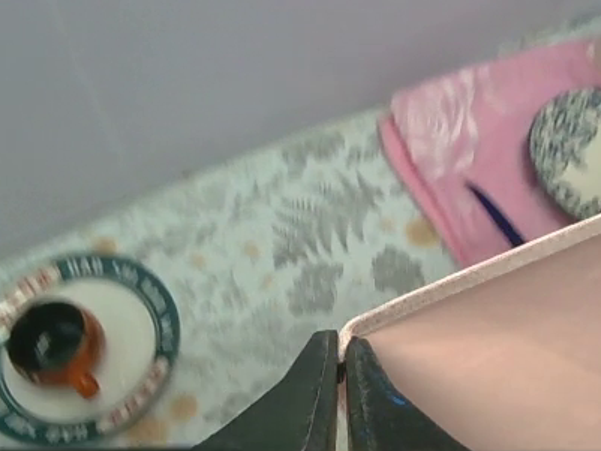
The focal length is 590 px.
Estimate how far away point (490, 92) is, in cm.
74.1
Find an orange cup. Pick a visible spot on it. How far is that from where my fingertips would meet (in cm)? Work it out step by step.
Where the fingertips would meet: pixel (341, 349), depth: about 14.9 cm
Orange cup: pixel (56, 339), depth: about 56.3 cm
Ahead = object depth - fingertip depth = 56.3 - 14.9 = 41.4 cm
Right of the fingertips: about -27.8 cm
Down from the fingertips: about 4.1 cm
Total distance = sqrt(ahead^2 + right^2 + down^2) = sqrt(41.4^2 + (-27.8)^2 + 4.1^2) = 50.0 cm
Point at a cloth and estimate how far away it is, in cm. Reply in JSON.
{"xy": [456, 129], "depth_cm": 71.8}
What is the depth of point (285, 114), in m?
0.704
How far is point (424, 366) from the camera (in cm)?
17.9
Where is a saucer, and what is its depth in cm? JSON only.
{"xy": [123, 294], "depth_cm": 60.7}
